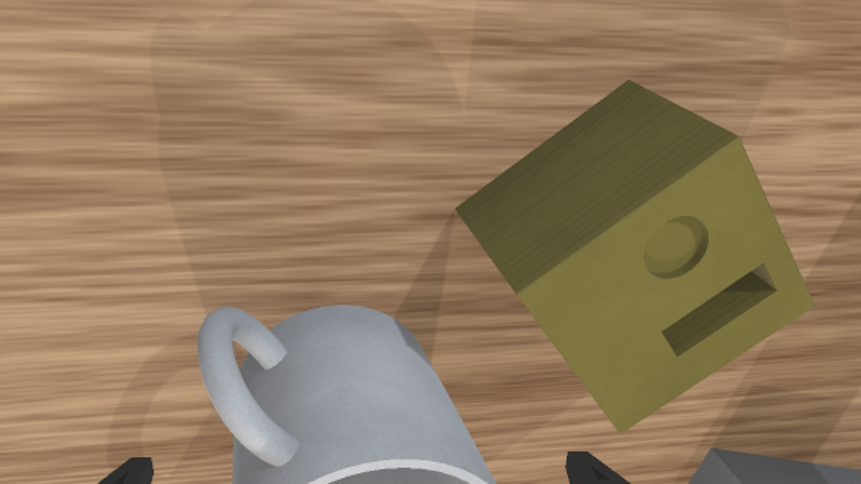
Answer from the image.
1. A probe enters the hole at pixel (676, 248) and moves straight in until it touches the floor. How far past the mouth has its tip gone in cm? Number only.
0.3
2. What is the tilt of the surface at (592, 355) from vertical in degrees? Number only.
90
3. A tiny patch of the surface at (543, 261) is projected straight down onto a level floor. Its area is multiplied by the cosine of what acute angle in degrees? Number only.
90
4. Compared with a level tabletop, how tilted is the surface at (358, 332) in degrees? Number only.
87
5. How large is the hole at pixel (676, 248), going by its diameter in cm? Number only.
2.0
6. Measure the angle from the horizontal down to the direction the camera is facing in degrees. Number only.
60
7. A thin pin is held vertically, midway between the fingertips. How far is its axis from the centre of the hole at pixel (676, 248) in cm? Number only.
10.2
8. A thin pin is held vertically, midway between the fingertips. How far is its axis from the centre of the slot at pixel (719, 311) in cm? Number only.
11.9
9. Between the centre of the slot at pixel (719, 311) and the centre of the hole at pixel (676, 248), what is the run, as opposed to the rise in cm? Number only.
3.0
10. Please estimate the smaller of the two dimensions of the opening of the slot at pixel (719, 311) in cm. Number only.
1.3
